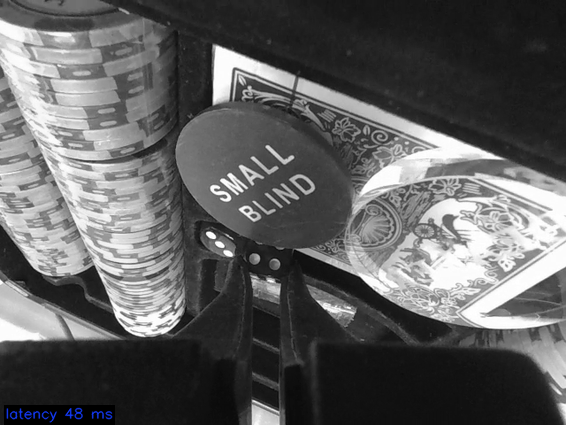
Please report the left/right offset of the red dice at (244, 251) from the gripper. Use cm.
Left: 0.9 cm.
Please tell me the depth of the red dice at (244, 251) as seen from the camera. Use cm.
Roughly 14.2 cm.
